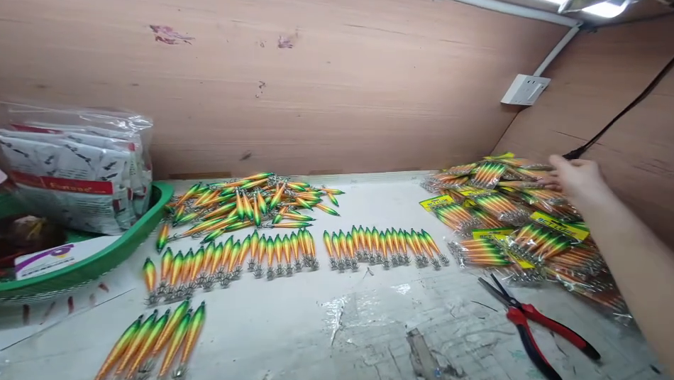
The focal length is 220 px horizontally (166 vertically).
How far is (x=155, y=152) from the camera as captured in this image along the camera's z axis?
48.4cm

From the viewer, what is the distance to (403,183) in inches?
27.16

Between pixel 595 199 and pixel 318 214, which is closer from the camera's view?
pixel 595 199

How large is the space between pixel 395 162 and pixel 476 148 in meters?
0.289

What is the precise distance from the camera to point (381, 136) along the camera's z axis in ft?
1.785

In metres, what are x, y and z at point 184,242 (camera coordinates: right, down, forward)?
(-0.286, 0.128, 0.473)

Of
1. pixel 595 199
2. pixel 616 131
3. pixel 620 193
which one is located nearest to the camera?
pixel 595 199

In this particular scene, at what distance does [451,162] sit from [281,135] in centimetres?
54.4

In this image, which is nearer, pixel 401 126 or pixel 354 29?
pixel 354 29

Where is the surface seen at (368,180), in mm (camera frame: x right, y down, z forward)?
(100, -39, 697)

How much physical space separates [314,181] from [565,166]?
1.701 feet

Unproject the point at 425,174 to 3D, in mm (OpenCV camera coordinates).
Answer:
(303, -69, 732)

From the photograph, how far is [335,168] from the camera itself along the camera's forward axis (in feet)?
1.935

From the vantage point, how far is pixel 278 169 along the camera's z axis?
57.3cm

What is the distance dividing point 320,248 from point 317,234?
43 millimetres

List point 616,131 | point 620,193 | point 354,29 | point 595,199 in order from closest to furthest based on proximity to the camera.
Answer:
point 595,199
point 354,29
point 616,131
point 620,193

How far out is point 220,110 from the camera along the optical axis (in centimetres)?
42.4

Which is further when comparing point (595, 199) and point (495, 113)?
point (495, 113)

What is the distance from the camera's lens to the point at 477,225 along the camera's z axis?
0.523 m

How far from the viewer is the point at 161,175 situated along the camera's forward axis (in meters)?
0.536

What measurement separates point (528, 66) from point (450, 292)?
2.203ft

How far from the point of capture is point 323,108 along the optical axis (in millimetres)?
452

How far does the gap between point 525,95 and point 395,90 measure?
0.355 m
